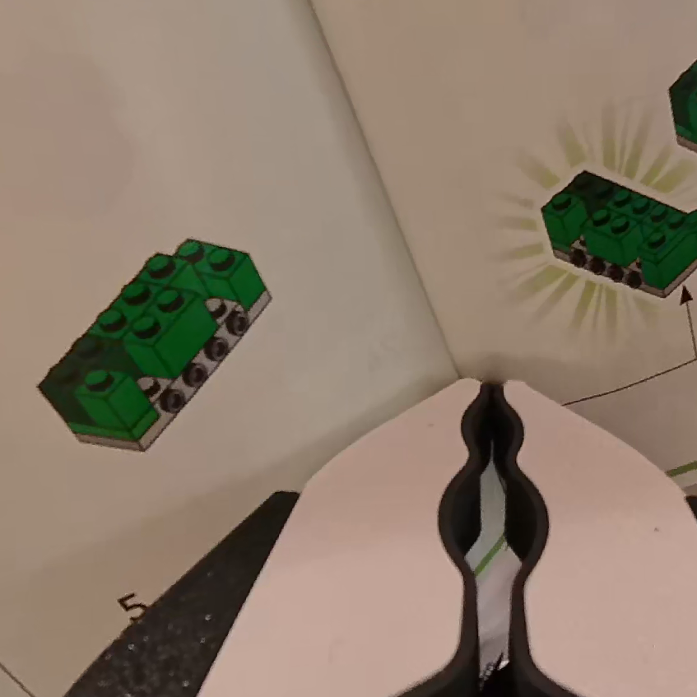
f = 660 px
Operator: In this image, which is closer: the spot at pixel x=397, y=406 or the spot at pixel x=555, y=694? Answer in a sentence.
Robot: That's the spot at pixel x=555, y=694.
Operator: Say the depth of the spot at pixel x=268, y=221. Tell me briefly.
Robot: Depth: 11.3 centimetres.
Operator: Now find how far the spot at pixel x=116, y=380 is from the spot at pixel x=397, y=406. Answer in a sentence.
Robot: They're about 4.7 centimetres apart.
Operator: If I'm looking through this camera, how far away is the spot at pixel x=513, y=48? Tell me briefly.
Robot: Somewhere near 10.9 centimetres.
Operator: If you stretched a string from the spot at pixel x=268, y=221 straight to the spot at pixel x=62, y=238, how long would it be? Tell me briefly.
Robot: About 2.9 centimetres apart.
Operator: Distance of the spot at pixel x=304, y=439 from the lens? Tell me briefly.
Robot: Maybe 12.6 centimetres.
